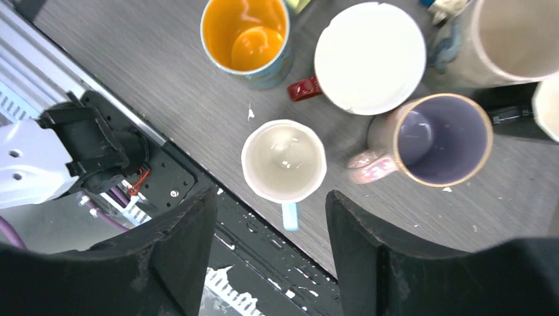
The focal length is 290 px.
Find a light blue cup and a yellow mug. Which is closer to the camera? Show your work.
Light blue cup: at (218, 14), depth ≈ 28.0 cm
Yellow mug: at (245, 26), depth ≈ 35.0 cm
Comparison: 28.0 < 35.0
Closer: light blue cup
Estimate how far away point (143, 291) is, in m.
0.07
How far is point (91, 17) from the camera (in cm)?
39.4
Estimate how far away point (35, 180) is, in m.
0.22
